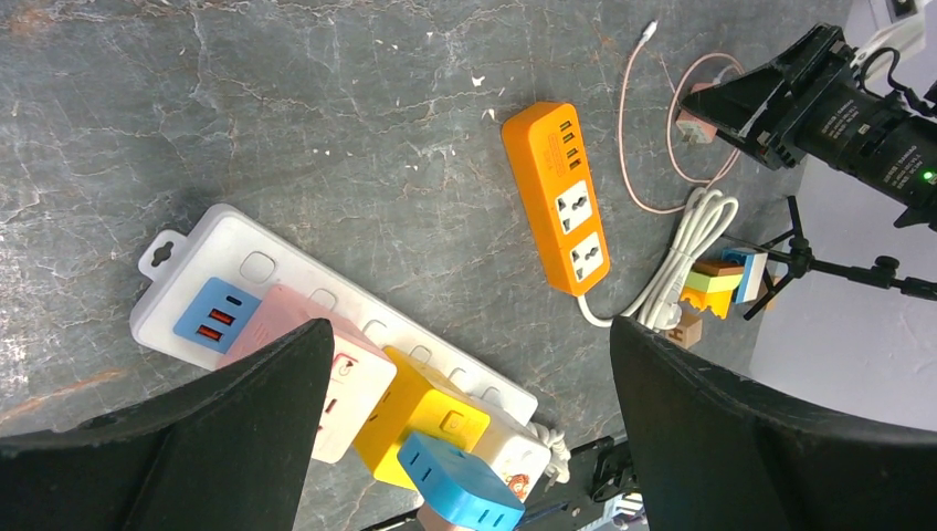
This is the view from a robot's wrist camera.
Input: Should someone behind the camera, looking the same way, grab the white power strip located at <229, 249> with their left or right hand to avoid reaching across their body?
A: left B: right
Output: A
Input: With the photo rotated by one half turn, is the white power strip located at <229, 249> to the right or left of the orange power strip located at <541, 133>?
A: right B: left
Output: A
